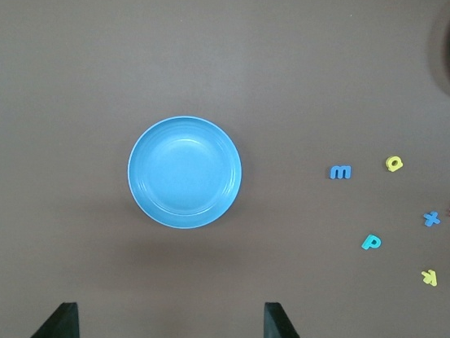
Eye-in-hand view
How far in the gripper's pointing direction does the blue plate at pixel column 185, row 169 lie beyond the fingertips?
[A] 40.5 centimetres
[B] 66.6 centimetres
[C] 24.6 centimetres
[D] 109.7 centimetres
A
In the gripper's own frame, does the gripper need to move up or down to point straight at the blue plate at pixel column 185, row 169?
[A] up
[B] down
A
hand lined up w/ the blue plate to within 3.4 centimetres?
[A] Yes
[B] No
B
